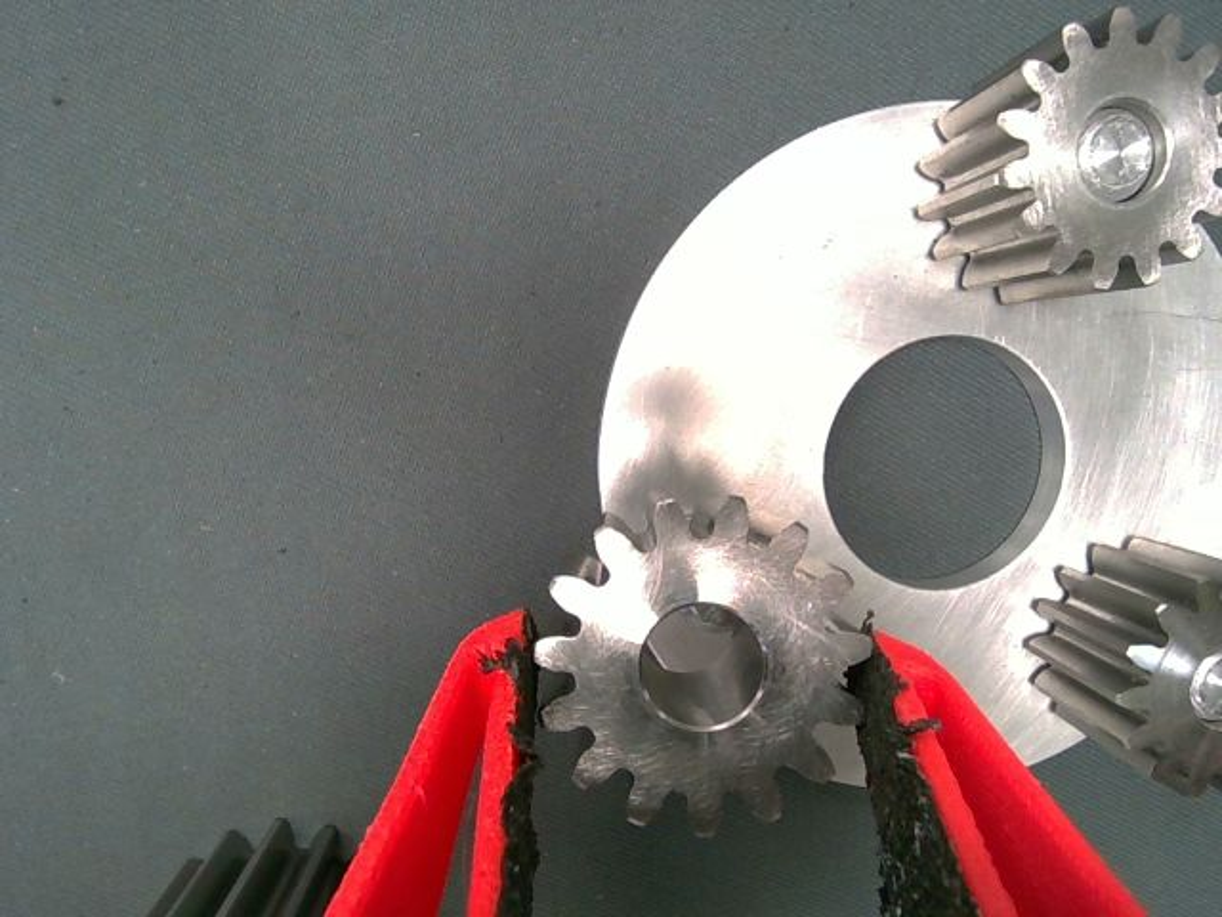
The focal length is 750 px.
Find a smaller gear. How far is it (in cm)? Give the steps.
Position in the image: (705, 660)
Endpoints: (676, 791), (733, 499)
Size in the image = √((733 - 676)² + (791 - 499)²) = 298 px
Real size ≈ 3.6 cm
Distance from the camera = focal length × real size / size in the image = 750 × 3.6 / 298 = 9.1 cm
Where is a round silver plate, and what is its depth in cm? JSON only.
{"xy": [764, 383], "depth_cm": 14.3}
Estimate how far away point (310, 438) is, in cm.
14.3
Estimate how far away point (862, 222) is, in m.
0.14
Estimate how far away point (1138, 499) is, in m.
0.15
